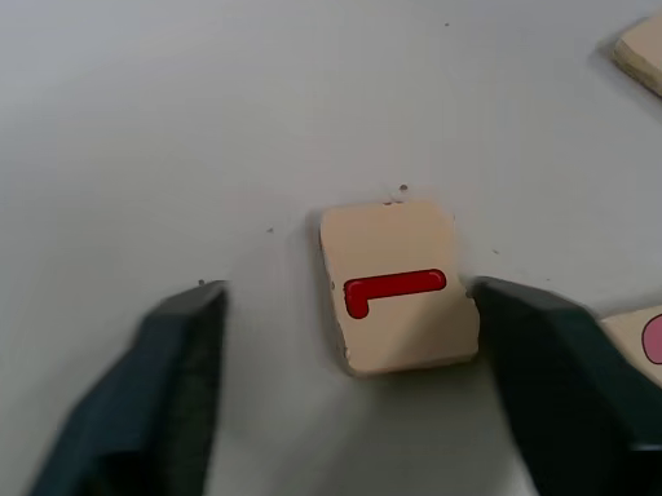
camera-to-spot at pixel (587, 53) distance ... 13.9 centimetres
the spot at pixel (640, 340) z-depth ... 10.0 centimetres
Euclidean distance the spot at pixel (640, 340) to the spot at pixel (312, 381) ... 6.4 centimetres
shallower of the spot at pixel (411, 248) and the spot at pixel (507, 293) ... The spot at pixel (507, 293)
the spot at pixel (395, 239) depth (from camera) ... 10.7 centimetres
